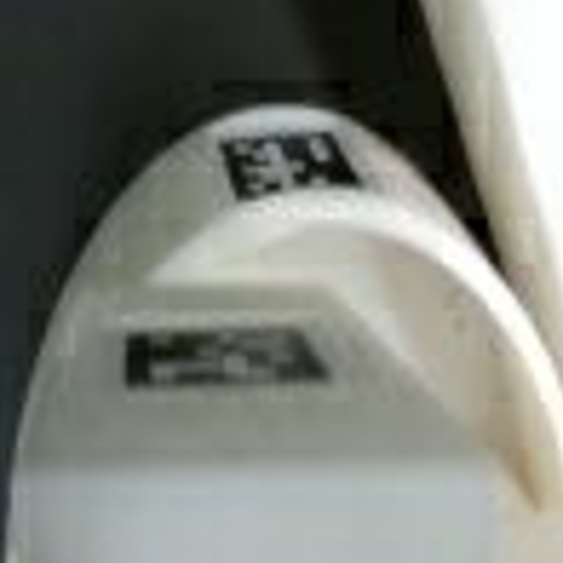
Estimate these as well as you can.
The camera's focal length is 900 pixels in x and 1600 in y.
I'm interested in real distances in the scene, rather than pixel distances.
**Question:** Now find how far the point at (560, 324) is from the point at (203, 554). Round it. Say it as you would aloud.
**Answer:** nine centimetres

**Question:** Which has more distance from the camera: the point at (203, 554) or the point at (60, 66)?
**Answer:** the point at (60, 66)

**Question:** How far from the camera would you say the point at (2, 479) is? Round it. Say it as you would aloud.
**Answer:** sixteen centimetres

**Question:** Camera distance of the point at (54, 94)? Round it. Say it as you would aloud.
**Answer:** fifteen centimetres

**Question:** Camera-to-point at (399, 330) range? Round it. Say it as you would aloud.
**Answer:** fourteen centimetres

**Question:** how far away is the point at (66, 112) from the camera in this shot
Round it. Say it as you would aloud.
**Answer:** fifteen centimetres

